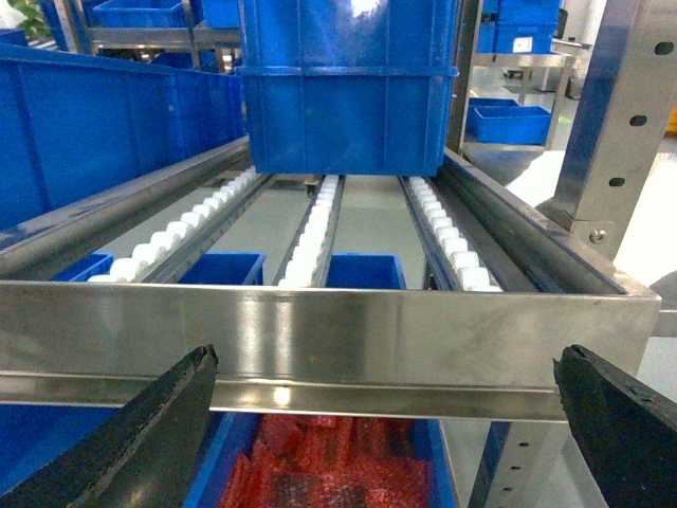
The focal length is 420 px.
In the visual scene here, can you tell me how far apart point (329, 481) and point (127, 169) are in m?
0.56

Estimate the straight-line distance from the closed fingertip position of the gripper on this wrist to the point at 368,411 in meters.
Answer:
0.20

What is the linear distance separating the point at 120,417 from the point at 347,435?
0.76 meters

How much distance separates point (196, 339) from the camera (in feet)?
0.90

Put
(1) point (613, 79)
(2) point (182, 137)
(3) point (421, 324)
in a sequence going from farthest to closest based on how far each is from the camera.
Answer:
(2) point (182, 137) → (1) point (613, 79) → (3) point (421, 324)

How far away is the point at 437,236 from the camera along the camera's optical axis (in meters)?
0.47

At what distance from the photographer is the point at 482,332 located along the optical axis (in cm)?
25.9

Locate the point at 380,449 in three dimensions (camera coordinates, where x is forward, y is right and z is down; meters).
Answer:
(0.771, 0.063, 0.338)

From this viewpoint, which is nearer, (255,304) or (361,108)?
(255,304)

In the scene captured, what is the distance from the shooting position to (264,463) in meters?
0.69

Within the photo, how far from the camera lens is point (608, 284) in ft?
0.91

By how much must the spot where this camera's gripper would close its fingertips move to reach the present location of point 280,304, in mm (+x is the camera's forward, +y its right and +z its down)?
(159, -48, 2)

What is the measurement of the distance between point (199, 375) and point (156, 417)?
0.054 feet

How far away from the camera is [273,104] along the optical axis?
68.0 centimetres

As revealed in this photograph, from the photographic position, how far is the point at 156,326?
26.9cm

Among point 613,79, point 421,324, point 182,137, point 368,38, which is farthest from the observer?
point 182,137

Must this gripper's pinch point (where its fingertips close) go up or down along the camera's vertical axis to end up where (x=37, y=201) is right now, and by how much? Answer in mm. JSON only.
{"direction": "up", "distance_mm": 85}

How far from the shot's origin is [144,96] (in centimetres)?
63.0

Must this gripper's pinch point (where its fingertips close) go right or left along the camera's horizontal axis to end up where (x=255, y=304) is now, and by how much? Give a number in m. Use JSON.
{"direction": "left", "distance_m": 0.064}

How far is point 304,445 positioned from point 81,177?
1.772 feet

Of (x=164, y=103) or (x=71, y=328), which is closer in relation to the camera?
(x=71, y=328)

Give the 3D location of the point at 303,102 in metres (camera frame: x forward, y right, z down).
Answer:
(0.673, -0.067, -0.255)

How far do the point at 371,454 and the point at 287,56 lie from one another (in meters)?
0.68

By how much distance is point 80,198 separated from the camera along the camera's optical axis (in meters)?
0.49

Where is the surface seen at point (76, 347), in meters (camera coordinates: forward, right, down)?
(0.280, -0.177, 0.056)

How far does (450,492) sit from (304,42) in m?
0.69

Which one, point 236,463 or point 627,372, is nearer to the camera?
point 627,372
